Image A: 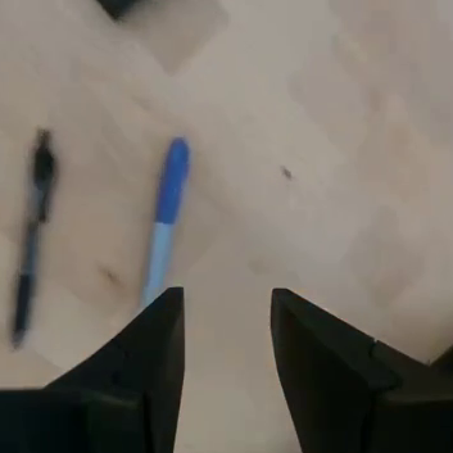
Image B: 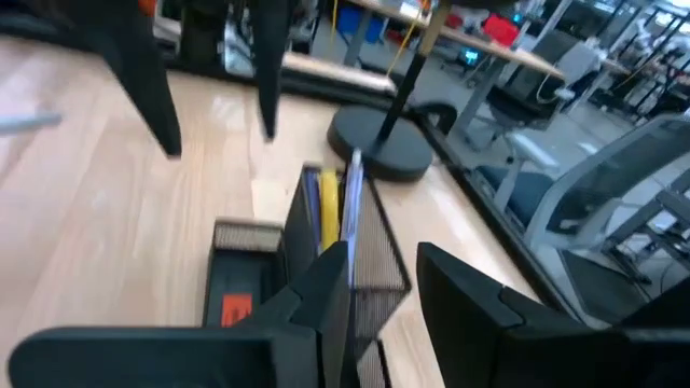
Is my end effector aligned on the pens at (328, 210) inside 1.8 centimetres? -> No.
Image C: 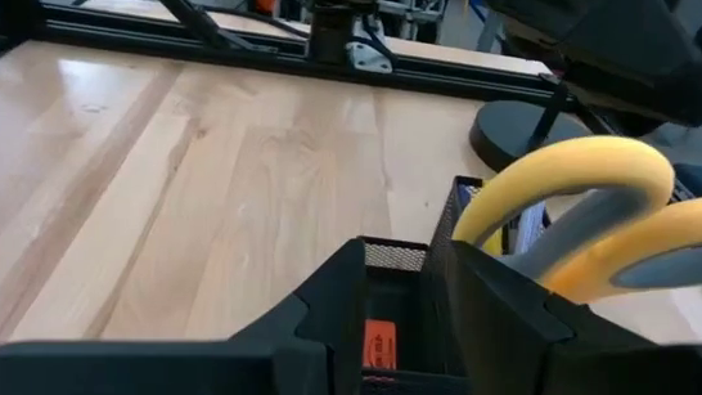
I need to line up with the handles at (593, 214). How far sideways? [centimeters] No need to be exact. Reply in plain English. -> The left/right displacement of the handles at (593, 214) relative to the tool tip is 4 centimetres right.
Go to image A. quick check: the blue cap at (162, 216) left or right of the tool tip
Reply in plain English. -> To center on the blue cap at (162, 216), the arm must translate left.
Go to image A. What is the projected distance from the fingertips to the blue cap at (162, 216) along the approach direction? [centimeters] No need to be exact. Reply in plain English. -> Measured along the approach axis, the fingertips are short of the blue cap at (162, 216) by 15 centimetres.
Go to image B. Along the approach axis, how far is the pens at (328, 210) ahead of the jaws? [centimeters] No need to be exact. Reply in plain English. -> For the fingertips to be even with the pens at (328, 210), the arm must advance 12 centimetres.
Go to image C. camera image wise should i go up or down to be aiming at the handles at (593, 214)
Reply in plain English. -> Pointing the TCP at the handles at (593, 214) means moving it in the image up.
